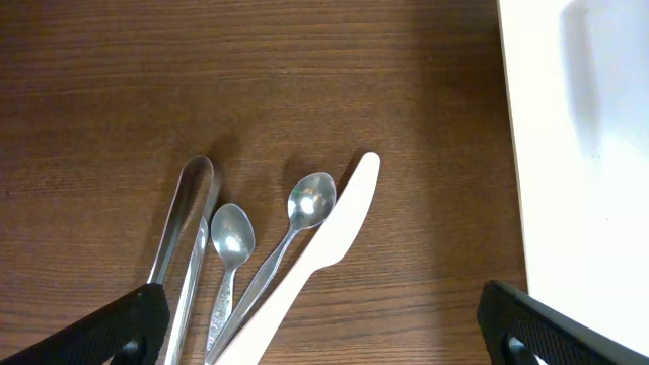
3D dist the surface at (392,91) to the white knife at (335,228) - 97mm
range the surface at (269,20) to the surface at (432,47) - 112mm
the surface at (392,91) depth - 217mm
